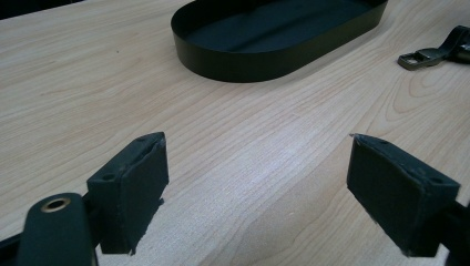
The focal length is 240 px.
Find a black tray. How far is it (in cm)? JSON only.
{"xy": [247, 41], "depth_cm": 27.2}
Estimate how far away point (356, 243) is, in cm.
12.9
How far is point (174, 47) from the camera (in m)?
0.279
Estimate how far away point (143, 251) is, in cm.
12.9
